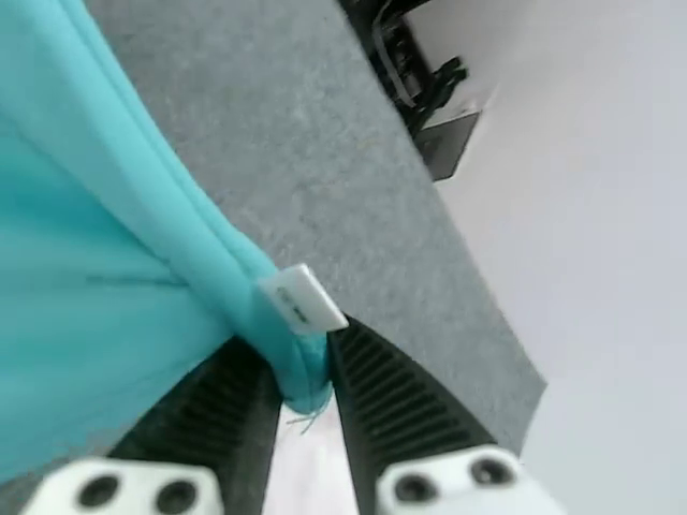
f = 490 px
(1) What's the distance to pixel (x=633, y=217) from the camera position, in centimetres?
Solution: about 77.7 cm
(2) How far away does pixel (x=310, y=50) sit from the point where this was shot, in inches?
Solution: about 15.8 in
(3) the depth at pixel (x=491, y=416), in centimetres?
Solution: about 55.7 cm
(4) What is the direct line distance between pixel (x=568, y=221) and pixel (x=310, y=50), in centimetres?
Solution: about 63.6 cm
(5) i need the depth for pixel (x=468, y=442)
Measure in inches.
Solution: about 3.4 in
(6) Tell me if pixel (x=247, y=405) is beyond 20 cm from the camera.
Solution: no
